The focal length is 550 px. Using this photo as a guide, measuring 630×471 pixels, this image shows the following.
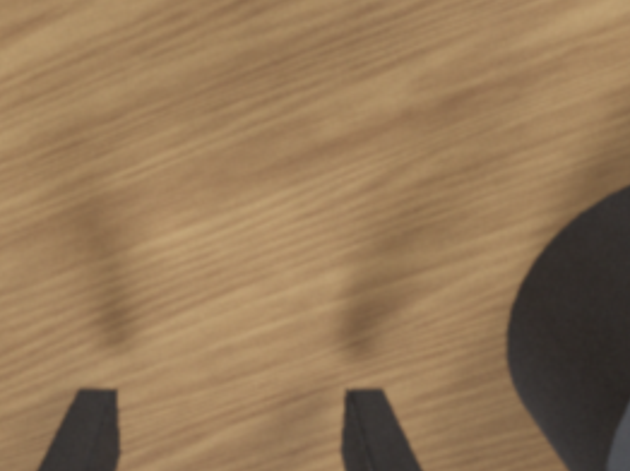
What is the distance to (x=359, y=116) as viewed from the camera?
0.145 meters

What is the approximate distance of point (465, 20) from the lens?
0.138 m

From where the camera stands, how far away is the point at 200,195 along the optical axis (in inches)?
5.85

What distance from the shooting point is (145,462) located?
0.184 m

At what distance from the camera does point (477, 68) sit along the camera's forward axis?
14.3 centimetres

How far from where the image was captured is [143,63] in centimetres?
13.2

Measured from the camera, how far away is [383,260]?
163 mm

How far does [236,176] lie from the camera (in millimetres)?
147

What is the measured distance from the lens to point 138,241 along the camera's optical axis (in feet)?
0.498

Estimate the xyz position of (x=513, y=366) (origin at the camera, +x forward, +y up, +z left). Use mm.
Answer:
(177, -37, -57)
